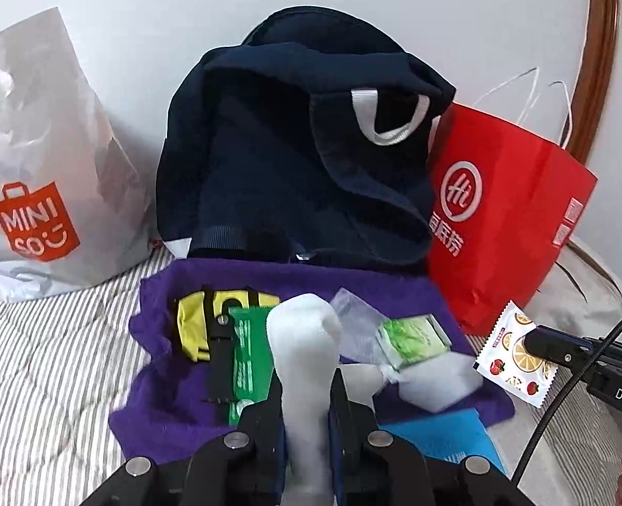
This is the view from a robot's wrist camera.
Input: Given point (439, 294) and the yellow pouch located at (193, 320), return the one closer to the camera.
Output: It looks like the yellow pouch located at (193, 320) is nearer.
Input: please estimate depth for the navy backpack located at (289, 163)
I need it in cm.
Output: Depth: 40.7 cm.
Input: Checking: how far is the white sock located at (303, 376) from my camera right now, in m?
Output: Its depth is about 0.085 m.
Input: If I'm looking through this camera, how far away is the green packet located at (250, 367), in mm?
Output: Its depth is about 262 mm.
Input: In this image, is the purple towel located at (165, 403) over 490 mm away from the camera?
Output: no
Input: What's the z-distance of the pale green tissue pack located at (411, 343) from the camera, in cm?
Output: It's roughly 31.1 cm from the lens.
